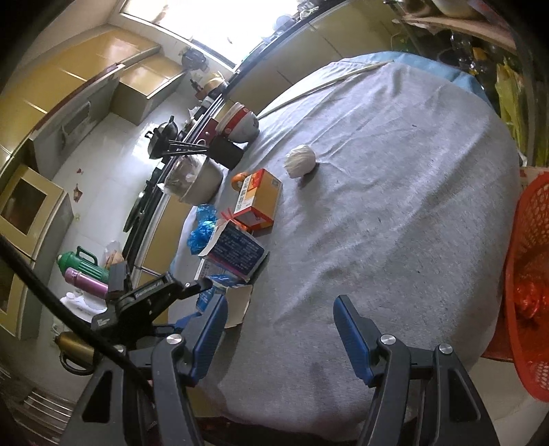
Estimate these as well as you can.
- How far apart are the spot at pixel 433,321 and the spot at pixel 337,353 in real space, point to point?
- 8.5 cm
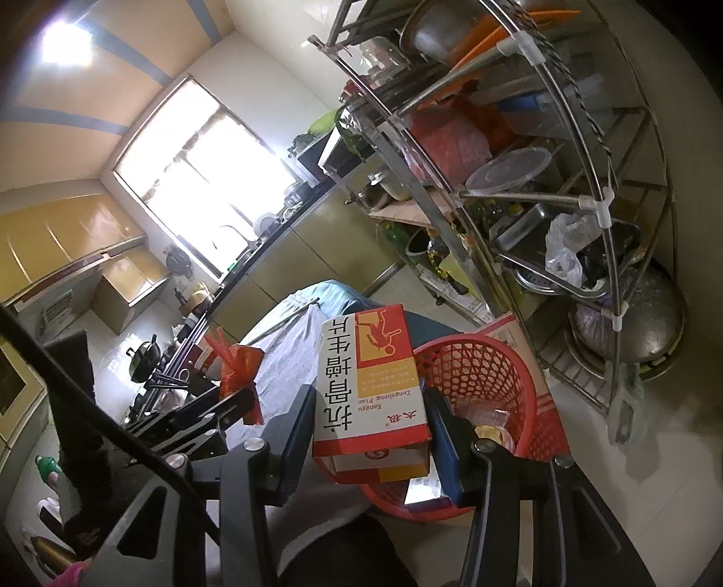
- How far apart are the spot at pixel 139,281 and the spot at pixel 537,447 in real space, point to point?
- 242.3 cm
